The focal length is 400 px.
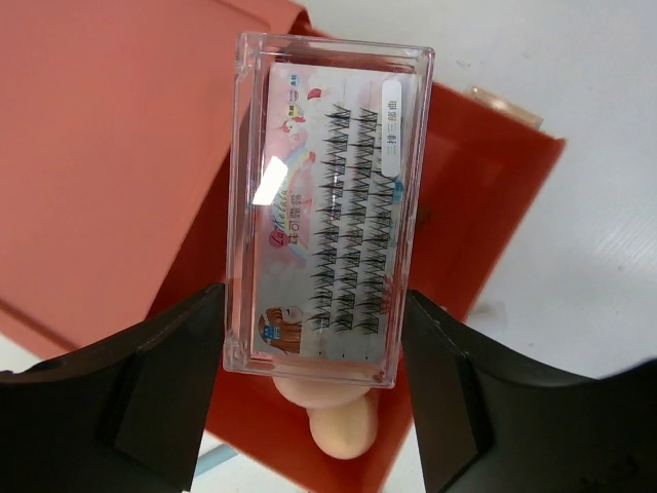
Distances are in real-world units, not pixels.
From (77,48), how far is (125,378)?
0.161m

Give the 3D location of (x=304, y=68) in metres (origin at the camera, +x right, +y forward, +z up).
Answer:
(-0.008, 0.135, 0.061)

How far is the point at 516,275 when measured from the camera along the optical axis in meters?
0.357

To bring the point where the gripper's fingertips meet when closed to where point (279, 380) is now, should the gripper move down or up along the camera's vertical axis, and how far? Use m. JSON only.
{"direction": "down", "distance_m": 0.045}

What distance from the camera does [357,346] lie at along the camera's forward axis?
150mm

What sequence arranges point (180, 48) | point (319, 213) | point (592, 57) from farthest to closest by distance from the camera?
point (592, 57) → point (180, 48) → point (319, 213)

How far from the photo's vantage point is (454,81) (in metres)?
0.362

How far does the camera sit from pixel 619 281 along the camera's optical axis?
34.6cm

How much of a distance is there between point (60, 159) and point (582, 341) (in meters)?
0.401

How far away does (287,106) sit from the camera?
13.8 cm

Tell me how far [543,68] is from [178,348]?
387 millimetres

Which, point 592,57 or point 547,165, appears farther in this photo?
point 592,57

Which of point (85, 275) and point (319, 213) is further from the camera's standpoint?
point (85, 275)

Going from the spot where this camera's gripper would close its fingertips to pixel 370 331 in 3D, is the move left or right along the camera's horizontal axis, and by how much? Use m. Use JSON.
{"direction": "right", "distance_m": 0.021}

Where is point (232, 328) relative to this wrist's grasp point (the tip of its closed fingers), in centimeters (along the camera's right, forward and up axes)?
(-3.0, 0.2, -1.3)

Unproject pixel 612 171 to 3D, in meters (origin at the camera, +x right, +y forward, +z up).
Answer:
(0.246, 0.346, 0.069)

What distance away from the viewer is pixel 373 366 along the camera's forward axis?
150mm

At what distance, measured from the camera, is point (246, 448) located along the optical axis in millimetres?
182

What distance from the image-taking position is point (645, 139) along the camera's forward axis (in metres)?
0.343

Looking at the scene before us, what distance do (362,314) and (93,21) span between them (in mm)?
167

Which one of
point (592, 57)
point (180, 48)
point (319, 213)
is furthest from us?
point (592, 57)

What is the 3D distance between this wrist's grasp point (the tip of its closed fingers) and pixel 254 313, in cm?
2.3

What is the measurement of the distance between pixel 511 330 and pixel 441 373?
0.992ft

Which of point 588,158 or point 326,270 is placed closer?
point 326,270

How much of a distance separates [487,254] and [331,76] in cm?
9.9

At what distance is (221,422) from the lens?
189 mm

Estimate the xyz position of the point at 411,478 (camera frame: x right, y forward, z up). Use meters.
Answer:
(0.077, 0.370, -0.211)
